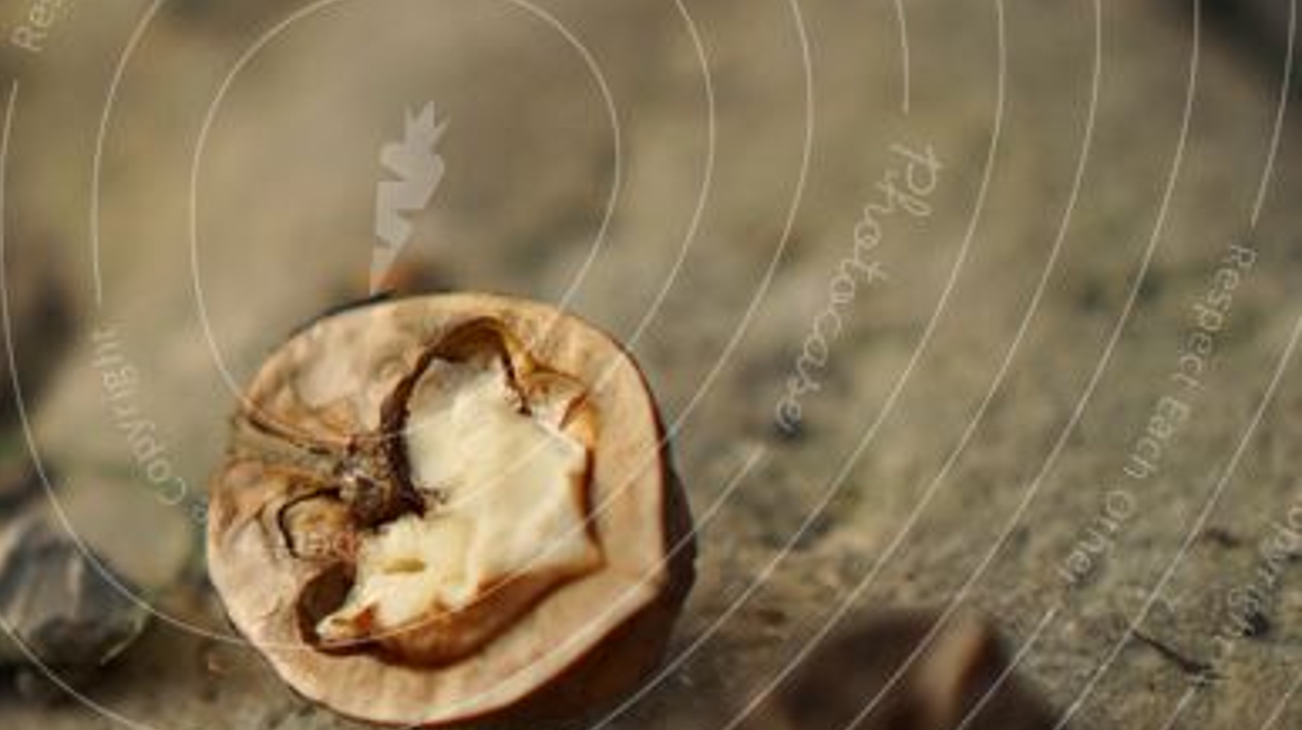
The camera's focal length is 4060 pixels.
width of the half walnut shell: 3 cm.
